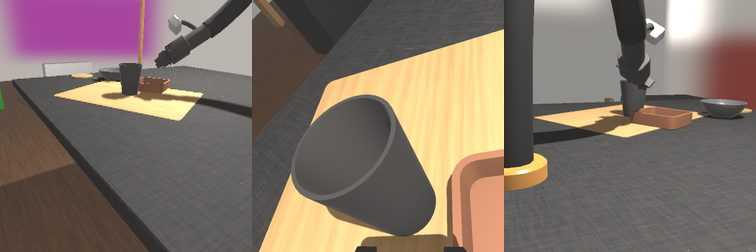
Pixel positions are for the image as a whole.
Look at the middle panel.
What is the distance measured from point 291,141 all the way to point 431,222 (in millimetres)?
233

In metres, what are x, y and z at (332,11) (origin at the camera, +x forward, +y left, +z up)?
(1.955, 0.313, 0.787)

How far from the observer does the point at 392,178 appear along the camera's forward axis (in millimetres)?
158

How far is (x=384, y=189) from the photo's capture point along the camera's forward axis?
15.8 cm

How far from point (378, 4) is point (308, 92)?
0.208m

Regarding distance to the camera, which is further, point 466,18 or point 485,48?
point 466,18

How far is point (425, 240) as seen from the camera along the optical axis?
0.209 metres

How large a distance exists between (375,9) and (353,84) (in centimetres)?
19.1

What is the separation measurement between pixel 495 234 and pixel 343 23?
2.042 metres

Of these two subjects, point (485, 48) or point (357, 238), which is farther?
point (485, 48)

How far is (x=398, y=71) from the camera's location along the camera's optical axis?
0.352m

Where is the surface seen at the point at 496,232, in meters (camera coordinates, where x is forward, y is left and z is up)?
(0.185, -0.078, -0.070)

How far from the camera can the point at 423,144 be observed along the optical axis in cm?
26.3

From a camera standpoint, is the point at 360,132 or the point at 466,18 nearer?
the point at 360,132

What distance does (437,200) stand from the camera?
0.732 feet

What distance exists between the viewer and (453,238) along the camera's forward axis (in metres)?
0.171

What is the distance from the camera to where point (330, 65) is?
455 millimetres

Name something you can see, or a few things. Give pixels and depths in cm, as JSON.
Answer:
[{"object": "cup", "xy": [352, 155], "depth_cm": 22.1}]
